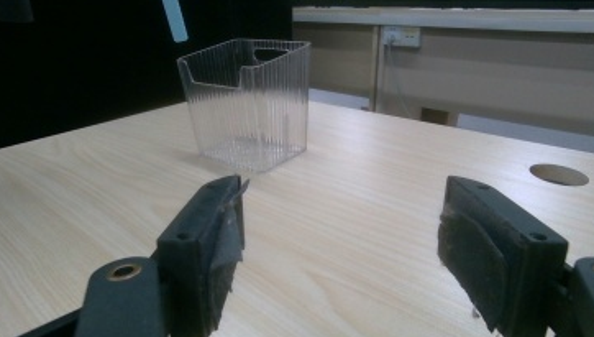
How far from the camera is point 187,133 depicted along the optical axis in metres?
0.479

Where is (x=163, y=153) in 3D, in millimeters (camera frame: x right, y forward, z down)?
(-154, 419, -17)

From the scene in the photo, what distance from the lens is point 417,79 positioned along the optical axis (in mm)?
1666

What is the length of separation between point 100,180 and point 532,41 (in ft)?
5.028

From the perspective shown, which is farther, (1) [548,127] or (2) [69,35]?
(1) [548,127]

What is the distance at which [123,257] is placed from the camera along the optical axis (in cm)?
25.1

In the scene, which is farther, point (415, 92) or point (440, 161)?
point (415, 92)

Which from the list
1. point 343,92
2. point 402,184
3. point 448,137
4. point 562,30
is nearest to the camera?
point 402,184

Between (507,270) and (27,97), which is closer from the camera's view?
(507,270)

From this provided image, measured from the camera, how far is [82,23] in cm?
72.3

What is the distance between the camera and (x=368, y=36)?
171.5cm

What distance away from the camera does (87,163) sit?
39.9cm

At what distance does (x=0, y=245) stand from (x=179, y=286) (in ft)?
0.925

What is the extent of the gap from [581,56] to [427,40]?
571 millimetres

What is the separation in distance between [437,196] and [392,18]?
148.3 cm

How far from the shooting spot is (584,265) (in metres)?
0.063

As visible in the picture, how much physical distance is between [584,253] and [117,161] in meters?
0.433

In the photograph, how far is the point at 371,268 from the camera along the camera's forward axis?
0.755ft

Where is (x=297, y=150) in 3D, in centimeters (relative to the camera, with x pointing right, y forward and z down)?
(0.1, 39.8, -2.0)

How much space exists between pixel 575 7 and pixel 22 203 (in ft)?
3.677

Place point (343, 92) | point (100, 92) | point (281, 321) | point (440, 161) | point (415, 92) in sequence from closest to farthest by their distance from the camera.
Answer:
point (281, 321), point (440, 161), point (100, 92), point (415, 92), point (343, 92)

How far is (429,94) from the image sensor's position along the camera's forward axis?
1664 millimetres

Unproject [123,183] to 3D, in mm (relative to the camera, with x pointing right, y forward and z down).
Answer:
(-169, 354, 15)
